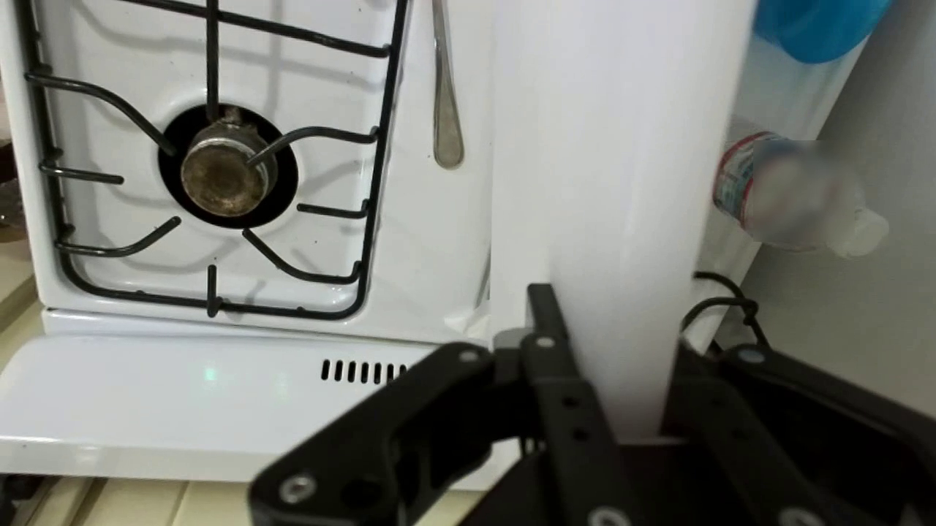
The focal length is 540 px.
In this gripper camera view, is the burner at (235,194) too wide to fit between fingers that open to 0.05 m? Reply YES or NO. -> YES
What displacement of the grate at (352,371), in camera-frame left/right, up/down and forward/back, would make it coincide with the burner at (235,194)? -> left: 0.079 m, up: 0.147 m and back: 0.050 m
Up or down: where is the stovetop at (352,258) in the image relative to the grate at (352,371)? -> up
